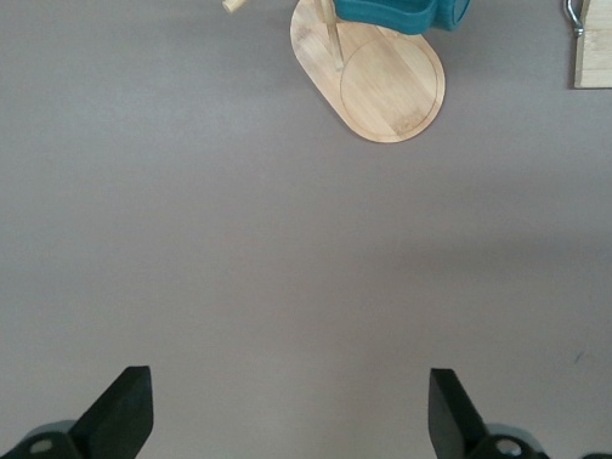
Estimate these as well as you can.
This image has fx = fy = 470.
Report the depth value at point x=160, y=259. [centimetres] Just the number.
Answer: 64.4
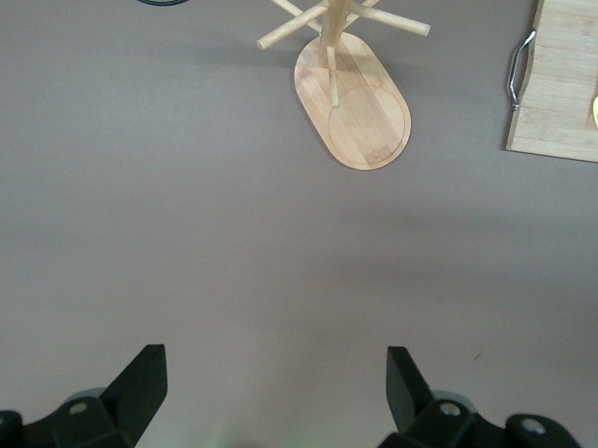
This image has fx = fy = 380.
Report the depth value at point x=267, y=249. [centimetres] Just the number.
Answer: 63.0
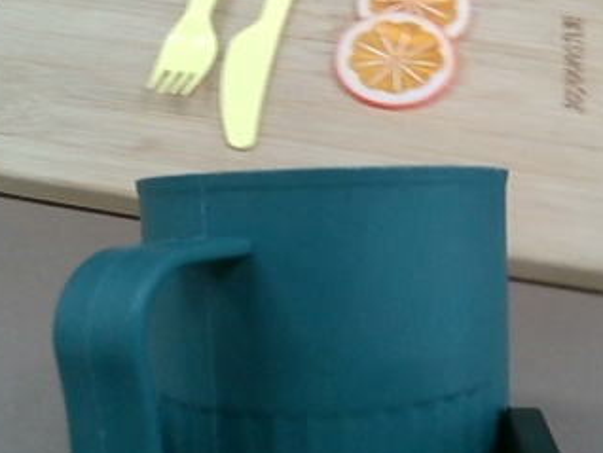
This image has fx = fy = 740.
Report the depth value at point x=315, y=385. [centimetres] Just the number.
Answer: 11.9
